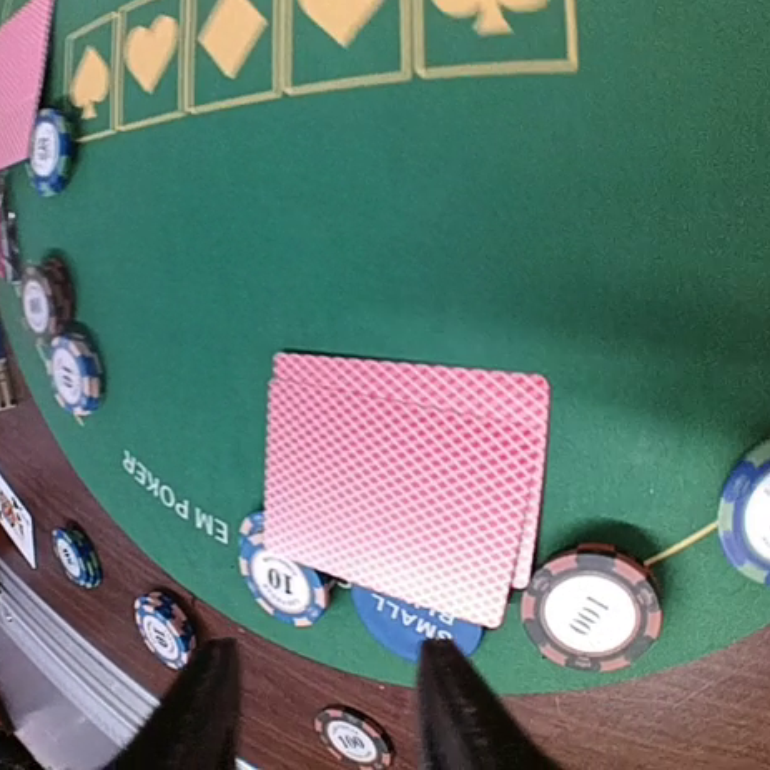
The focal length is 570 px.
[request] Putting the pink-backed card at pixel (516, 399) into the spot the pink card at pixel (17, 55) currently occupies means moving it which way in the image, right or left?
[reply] Left.
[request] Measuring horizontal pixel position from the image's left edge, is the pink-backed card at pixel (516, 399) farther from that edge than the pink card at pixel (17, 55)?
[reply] Yes.
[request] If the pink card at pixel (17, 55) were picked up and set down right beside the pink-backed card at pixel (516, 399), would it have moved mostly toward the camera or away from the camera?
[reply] Toward the camera.
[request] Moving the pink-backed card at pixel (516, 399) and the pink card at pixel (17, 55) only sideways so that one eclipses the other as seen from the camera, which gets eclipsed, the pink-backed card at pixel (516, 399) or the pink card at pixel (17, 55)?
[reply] The pink card.
